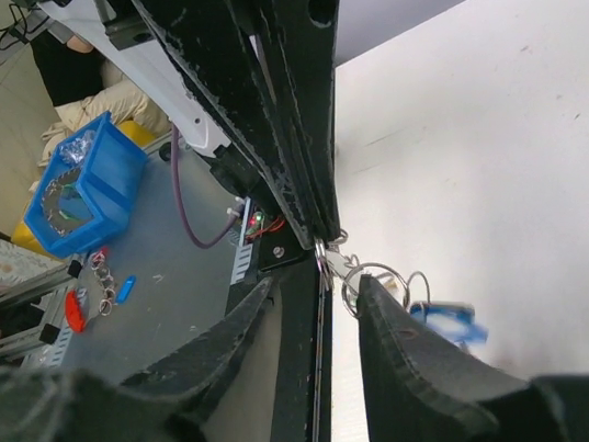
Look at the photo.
sensor-to-point at column 493, row 153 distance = 47.2 cm
depth to the point at column 223, row 77 = 11.7 cm
the point at column 212, row 61 depth from viewpoint = 11.4 cm
lens-to-point at column 454, row 216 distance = 45.7 cm
the point at column 564, row 293 depth value = 35.4 cm
foreground pick, the point at column 567, row 365 vs the point at column 31, row 38 = the point at column 567, row 365
estimated 3D distance, the point at column 567, row 365 to the point at column 223, row 77 = 32.9 cm
